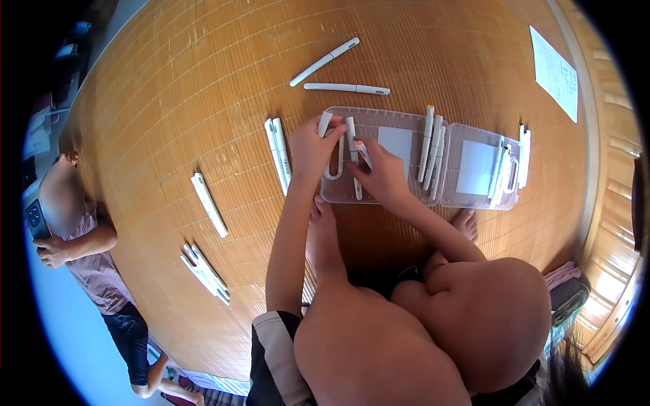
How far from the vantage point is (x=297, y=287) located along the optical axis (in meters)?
0.278

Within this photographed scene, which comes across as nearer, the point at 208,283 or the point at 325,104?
the point at 325,104

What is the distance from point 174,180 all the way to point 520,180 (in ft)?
2.500

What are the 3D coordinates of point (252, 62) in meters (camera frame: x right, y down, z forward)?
(-0.135, -0.237, 0.264)

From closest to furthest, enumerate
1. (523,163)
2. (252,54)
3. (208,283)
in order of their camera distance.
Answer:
(252,54) → (523,163) → (208,283)

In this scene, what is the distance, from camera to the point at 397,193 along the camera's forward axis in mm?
273

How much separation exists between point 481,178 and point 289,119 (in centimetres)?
38.0

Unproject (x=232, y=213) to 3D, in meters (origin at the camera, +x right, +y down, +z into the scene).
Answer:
(-0.191, 0.015, 0.360)

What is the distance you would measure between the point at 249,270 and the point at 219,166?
8.85 inches

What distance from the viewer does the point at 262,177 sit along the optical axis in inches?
13.32

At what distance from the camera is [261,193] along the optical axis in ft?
1.144

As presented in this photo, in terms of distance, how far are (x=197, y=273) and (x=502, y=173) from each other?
0.725 m

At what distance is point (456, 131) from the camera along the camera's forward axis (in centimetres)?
31.2

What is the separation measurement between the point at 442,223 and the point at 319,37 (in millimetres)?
350

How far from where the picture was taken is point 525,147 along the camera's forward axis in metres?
0.299

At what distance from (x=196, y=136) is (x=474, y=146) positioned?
1.707 ft

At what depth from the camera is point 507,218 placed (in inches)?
14.46

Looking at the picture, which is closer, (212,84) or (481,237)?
(212,84)

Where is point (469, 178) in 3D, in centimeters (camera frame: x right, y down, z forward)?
(26.6, -5.3, 34.0)

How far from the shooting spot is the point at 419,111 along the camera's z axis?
0.305 metres

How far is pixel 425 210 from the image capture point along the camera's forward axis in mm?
274

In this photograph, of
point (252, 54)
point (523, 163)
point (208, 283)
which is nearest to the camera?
point (252, 54)

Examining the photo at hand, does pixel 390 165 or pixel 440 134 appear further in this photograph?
pixel 440 134
